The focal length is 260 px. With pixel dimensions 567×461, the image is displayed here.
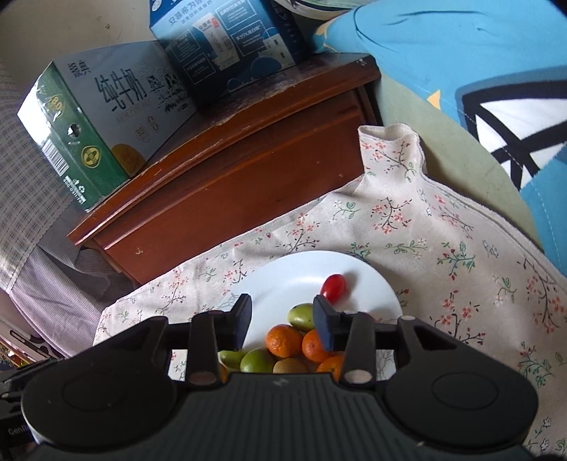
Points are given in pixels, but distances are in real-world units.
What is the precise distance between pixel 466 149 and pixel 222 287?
306 mm

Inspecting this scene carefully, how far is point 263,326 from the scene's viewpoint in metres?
0.261

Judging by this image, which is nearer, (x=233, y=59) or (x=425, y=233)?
(x=425, y=233)

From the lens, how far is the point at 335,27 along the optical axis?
0.864 feet

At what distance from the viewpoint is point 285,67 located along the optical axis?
0.387 meters

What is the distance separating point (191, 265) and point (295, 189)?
190 millimetres

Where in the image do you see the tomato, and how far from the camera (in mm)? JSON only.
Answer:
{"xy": [333, 286], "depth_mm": 237}

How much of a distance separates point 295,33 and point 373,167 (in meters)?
0.308

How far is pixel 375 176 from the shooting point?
1.002 feet

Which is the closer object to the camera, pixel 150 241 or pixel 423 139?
pixel 423 139

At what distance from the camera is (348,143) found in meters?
0.301

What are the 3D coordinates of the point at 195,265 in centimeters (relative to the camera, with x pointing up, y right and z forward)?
(-4.0, -12.7, 38.1)

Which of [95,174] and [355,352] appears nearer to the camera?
[355,352]

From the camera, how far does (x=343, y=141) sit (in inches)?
11.78

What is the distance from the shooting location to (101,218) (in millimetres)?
306

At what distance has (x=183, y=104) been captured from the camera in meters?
0.455

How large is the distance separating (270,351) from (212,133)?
0.734ft

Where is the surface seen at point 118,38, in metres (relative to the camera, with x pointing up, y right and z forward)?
(0.356, -0.287, 0.300)
